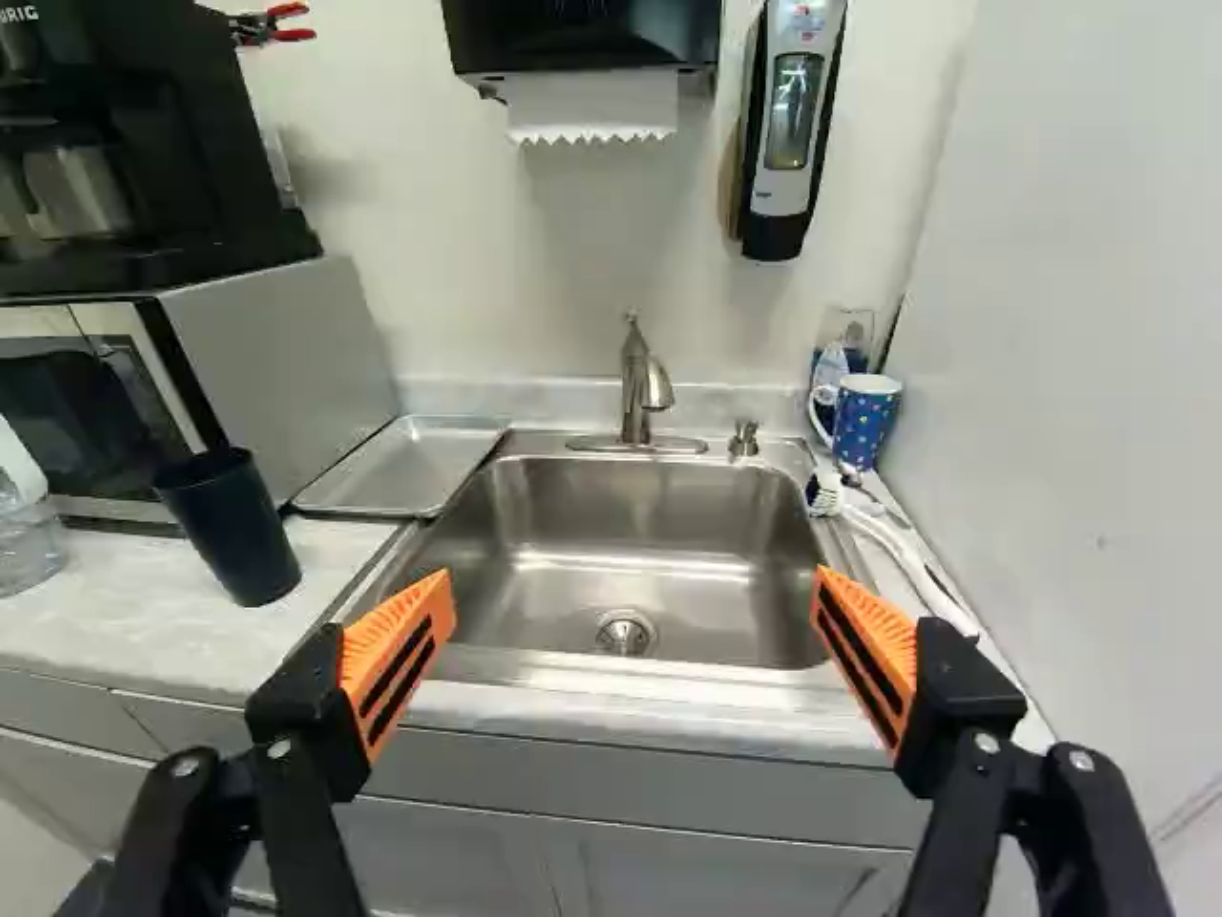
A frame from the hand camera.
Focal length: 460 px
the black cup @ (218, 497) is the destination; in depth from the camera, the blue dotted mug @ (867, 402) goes closer
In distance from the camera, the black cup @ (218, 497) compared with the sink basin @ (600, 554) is closer.
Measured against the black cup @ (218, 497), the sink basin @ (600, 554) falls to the right in the image.
